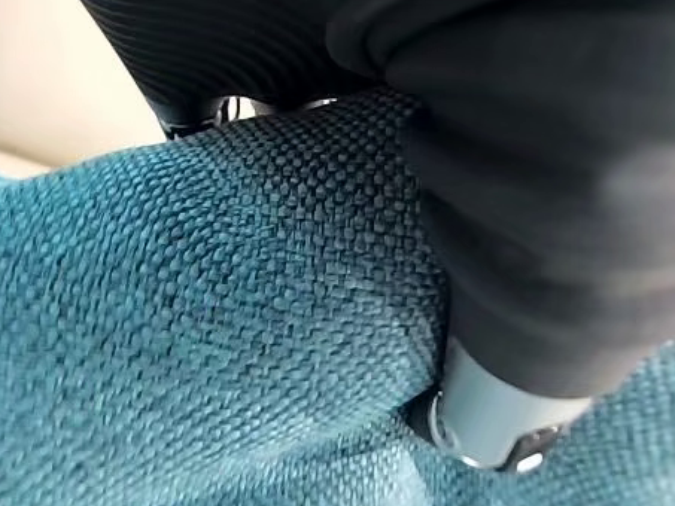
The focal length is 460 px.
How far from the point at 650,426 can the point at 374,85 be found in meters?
0.078

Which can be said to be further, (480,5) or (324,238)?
(324,238)

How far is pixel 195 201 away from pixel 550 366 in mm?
58

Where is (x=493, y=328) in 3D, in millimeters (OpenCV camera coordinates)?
(23, 11, 66)

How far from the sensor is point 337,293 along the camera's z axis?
0.230ft

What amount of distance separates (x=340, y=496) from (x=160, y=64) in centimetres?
8.1

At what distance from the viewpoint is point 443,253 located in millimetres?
67

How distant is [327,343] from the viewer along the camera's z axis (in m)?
0.070

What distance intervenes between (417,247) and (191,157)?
0.038 m

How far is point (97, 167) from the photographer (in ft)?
0.253

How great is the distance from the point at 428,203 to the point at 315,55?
3.0 cm

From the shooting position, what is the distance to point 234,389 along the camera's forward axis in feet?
0.225

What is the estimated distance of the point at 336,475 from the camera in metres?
0.079

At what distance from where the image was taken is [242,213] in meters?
0.072

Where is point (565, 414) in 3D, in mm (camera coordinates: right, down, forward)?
(37, 26, 71)

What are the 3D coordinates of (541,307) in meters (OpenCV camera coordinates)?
(0.027, 0.007, 0.061)

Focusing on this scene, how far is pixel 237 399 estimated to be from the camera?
6.9cm

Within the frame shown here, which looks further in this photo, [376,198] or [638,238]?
[376,198]

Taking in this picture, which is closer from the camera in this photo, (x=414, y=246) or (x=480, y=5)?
(x=480, y=5)

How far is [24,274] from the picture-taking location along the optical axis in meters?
0.070
